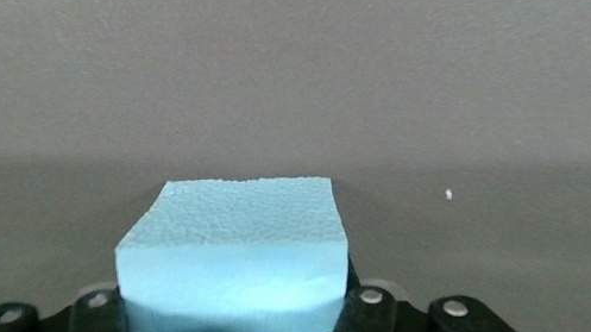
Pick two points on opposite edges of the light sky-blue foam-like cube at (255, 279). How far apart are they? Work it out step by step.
Real size ≈ 5.4 cm
Edge pixels: (119, 281), (345, 279)
Size in the image = √((345 − 119)² + (281 − 279)²) = 226 px
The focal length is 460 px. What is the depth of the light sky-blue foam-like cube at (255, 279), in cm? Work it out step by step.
Distance from the camera = focal length × real size / size in the image = 460 × 5.4 / 226 = 11.0 cm
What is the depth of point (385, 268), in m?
0.171
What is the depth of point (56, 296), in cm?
17.6
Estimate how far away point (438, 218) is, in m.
0.169
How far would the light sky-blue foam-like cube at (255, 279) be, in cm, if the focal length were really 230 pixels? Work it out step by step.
Distance from the camera = focal length × real size / size in the image = 230 × 5.4 / 226 = 5.5 cm
